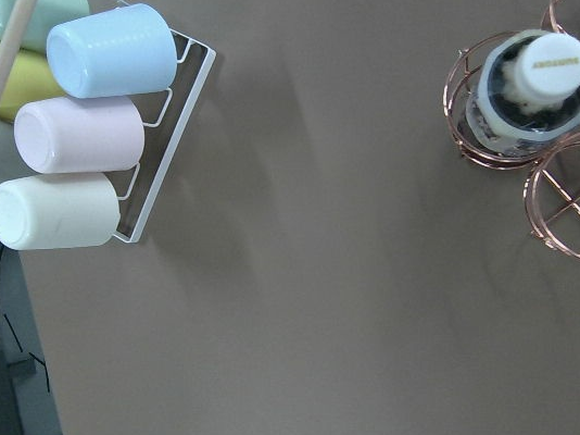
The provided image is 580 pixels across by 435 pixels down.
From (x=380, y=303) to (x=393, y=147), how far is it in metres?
0.15

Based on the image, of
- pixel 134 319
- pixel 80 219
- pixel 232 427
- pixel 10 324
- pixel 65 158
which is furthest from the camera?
pixel 10 324

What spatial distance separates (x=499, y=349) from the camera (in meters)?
0.44

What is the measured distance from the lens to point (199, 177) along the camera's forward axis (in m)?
0.55

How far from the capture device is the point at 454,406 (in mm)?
451

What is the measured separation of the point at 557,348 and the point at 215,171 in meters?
0.37

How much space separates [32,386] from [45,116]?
1435 mm

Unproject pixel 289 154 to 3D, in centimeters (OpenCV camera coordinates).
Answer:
(0.0, -6.3, 51.1)

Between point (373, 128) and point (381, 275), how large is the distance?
14.0 centimetres

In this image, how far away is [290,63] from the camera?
0.51 meters

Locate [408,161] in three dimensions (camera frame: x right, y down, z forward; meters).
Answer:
(0.111, -0.052, 0.470)

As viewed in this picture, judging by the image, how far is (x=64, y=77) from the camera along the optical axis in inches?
16.50

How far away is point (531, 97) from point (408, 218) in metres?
0.23

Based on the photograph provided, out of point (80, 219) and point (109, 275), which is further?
point (109, 275)

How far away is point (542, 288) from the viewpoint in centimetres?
42.7

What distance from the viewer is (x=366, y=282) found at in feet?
1.58

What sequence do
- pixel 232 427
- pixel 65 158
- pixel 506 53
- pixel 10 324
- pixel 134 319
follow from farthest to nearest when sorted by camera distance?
pixel 10 324 → pixel 134 319 → pixel 232 427 → pixel 65 158 → pixel 506 53

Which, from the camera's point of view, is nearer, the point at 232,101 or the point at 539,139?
the point at 539,139

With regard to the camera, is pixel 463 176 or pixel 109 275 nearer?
pixel 463 176

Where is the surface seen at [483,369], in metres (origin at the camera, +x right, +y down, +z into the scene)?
(0.173, 0.135, 0.443)

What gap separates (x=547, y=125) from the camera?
0.27 m

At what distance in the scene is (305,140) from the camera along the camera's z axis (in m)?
0.51

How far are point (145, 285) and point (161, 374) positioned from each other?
10.0cm
